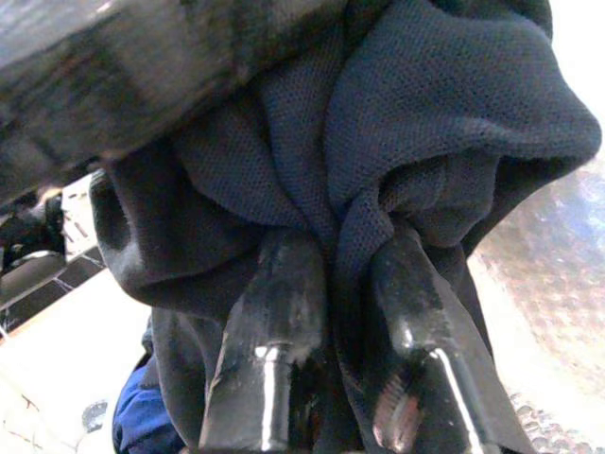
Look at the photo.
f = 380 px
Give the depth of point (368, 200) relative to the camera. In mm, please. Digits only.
67
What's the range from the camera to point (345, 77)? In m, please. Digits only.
0.067
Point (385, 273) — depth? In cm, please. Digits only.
6.4
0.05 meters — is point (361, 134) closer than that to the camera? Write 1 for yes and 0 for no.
0
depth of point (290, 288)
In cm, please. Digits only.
6.1
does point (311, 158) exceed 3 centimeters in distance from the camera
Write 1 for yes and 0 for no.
1
